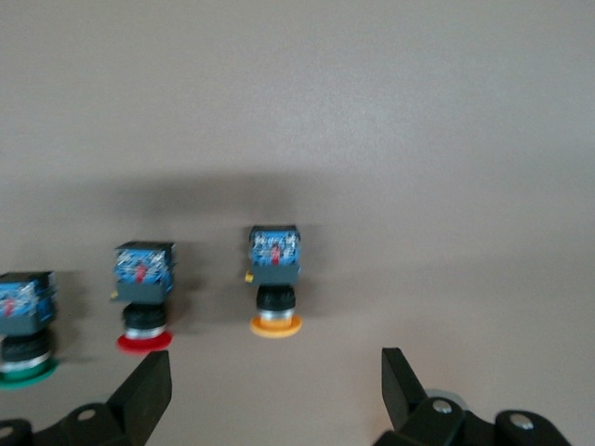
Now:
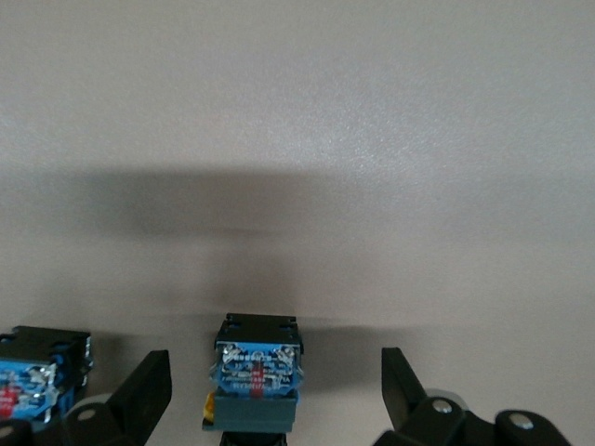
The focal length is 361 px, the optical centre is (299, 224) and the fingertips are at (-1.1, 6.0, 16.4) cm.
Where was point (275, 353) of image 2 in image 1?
[284, 238]
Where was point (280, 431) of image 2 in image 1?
[291, 282]
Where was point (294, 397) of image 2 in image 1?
[296, 264]
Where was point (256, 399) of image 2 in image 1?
[275, 265]
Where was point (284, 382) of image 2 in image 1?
[290, 255]
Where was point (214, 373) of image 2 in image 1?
[250, 253]
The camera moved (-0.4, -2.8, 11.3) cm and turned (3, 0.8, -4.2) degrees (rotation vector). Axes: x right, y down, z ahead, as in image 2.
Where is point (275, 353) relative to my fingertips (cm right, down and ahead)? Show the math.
In image 1: (284, 238)
Lens distortion: small
Corrected for the turn = (284, 238) rotated by (-3, -0.8, 4.2) degrees = (277, 256)
Parallax in y = 256 - 353 = -97 px
Pixels from centre = 256 - 224 = 32 px
Depth = (focal length · move down - pixels from centre · move ahead) / parallax = (361 · (-2.8) - 32 · 11.3) / (-97) = (-1010.8 - 361.6) / (-97) = -1372.4 / (-97) = 14.1 cm
Right of the camera = (x - centre x) · depth / focal length = (275 - 299) · 14.1 / 361 = -0.9 cm
Down from the camera = (y - centre y) · depth / focal length = (353 - 224) · 14.1 / 361 = 5.0 cm
From the fingertips = (right, down, depth) - fingertips = (-0.9, 5.0, 14.1) - (-1.1, 6.0, 16.4) = (0.2, -1.0, -2.3) cm
Between the fingers? maybe
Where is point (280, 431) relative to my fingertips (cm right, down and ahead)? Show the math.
In image 1: (291, 282)
Lens distortion: small
Corrected for the turn = (291, 282) rotated by (-3, -0.8, 4.2) degrees = (281, 301)
Parallax in y = 301 - 431 = -130 px
Pixels from centre = 301 - 224 = 77 px
Depth = (focal length · move down - pixels from centre · move ahead) / parallax = (361 · (-2.8) - 77 · 11.3) / (-130) = (-1010.8 - 870.1) / (-130) = -1880.9 / (-130) = 14.5 cm
Right of the camera = (x - centre x) · depth / focal length = (280 - 299) · 14.5 / 361 = -0.8 cm
Down from the camera = (y - centre y) · depth / focal length = (431 - 224) · 14.5 / 361 = 8.3 cm
From the fingertips = (right, down, depth) - fingertips = (-0.8, 8.3, 14.5) - (-1.1, 6.0, 16.4) = (0.3, 2.3, -1.9) cm
Between the fingers? no
